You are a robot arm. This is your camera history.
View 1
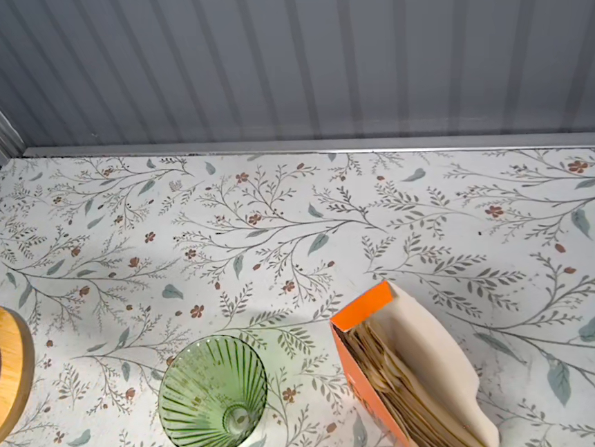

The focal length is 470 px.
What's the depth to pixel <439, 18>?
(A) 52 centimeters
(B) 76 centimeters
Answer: (A) 52 centimeters
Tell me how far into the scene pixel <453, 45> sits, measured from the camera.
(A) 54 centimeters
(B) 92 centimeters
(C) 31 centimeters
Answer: (A) 54 centimeters
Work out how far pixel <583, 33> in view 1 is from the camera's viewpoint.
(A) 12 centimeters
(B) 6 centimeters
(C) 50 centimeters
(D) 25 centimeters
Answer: (C) 50 centimeters
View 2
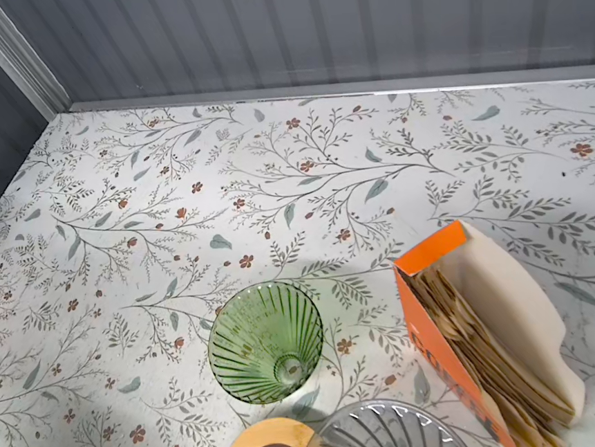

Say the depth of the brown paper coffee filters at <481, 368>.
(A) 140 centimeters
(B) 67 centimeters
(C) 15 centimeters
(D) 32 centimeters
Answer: (D) 32 centimeters
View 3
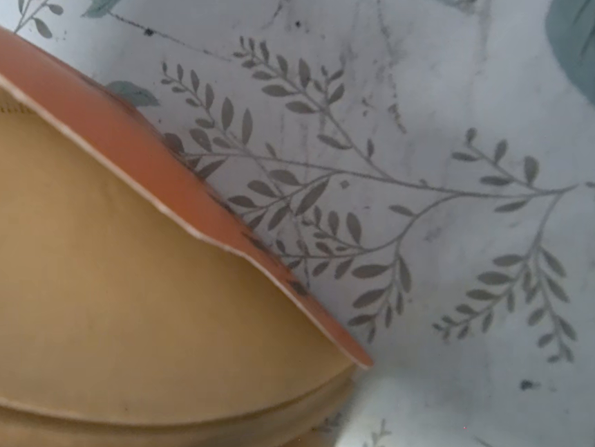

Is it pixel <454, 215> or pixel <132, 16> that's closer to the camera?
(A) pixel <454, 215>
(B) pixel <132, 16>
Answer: (A) pixel <454, 215>
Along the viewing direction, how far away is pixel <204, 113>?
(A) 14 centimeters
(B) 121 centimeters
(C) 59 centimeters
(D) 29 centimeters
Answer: (A) 14 centimeters
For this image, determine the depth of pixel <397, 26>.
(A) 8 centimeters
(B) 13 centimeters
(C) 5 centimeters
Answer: (B) 13 centimeters
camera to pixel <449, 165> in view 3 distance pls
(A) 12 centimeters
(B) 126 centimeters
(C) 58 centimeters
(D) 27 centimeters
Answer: (A) 12 centimeters
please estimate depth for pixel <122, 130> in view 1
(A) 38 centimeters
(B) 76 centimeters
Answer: (B) 76 centimeters
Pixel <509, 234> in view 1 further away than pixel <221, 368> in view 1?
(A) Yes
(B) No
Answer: (A) Yes
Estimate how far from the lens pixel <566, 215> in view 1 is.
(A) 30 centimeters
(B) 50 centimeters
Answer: (B) 50 centimeters
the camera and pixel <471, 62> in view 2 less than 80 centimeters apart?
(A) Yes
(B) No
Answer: (A) Yes
